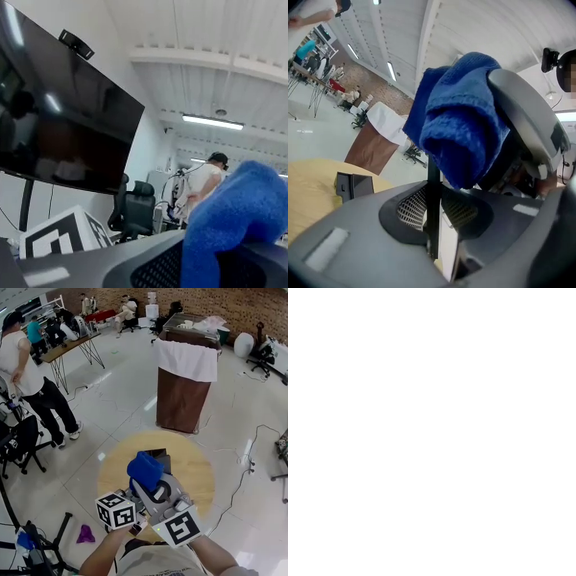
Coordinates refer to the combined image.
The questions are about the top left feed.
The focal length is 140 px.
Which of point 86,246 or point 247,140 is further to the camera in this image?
point 247,140

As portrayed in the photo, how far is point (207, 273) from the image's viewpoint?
0.183ft

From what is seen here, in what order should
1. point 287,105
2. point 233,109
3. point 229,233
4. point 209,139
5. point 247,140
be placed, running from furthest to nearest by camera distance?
point 209,139 → point 247,140 → point 233,109 → point 287,105 → point 229,233

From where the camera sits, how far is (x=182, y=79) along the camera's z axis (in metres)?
2.369

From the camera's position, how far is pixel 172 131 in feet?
14.088

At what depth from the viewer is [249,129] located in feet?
8.840

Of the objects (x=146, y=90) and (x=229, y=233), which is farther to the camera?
(x=146, y=90)

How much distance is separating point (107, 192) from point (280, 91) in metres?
2.633

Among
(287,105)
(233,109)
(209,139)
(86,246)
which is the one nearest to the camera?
(86,246)

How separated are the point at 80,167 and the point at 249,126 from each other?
334.0 centimetres

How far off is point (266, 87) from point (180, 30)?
151.6cm

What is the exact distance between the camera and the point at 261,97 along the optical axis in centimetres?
185.4

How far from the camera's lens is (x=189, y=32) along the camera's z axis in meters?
1.549

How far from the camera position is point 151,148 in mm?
3567

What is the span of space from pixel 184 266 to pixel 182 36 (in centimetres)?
217.3

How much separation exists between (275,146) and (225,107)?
2109 mm

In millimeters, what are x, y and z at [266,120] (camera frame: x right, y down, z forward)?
(2439, -579, 2257)

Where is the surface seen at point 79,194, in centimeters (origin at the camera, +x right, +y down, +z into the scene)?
(-79.8, 56.8, 174.8)

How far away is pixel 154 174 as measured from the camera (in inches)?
136.16

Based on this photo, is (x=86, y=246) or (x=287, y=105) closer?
(x=86, y=246)

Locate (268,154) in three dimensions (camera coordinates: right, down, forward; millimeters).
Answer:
(3654, 257, 3242)

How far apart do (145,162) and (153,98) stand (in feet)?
4.696

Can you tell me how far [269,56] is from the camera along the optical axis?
1222 mm
